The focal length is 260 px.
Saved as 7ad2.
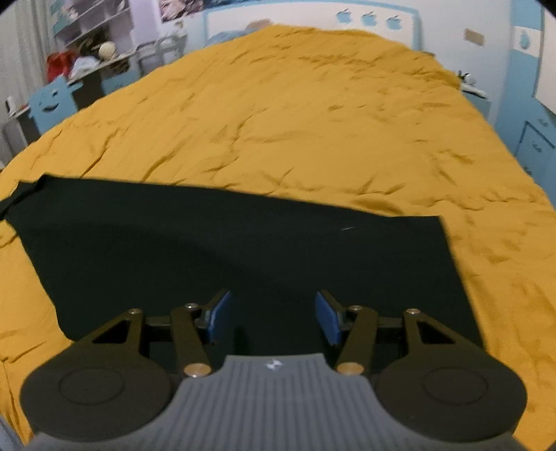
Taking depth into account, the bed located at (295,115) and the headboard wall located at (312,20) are 143 centimeters apart.
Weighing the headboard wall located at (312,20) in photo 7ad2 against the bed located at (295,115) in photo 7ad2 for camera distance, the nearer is the bed.
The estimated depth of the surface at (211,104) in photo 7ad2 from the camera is 63 centimeters.
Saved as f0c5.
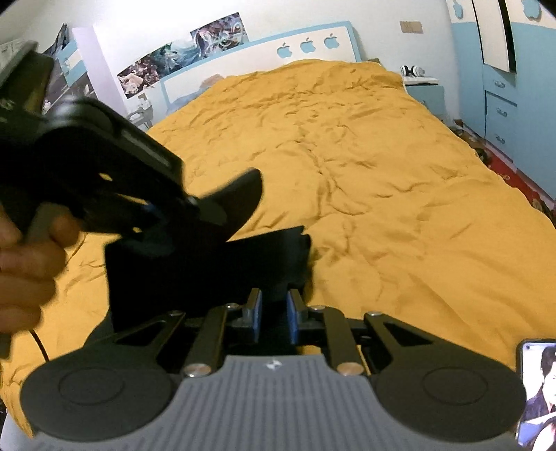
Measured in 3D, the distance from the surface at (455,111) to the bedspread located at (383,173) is 191 centimeters.
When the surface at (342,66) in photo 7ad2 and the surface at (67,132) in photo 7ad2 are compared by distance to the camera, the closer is the surface at (67,132) in photo 7ad2.
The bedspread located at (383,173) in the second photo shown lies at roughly 39 centimeters from the camera.
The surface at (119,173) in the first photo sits 41 centimeters from the camera.
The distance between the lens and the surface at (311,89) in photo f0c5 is 112 centimeters.
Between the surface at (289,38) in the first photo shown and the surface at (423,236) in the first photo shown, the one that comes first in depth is the surface at (423,236) in the first photo shown.
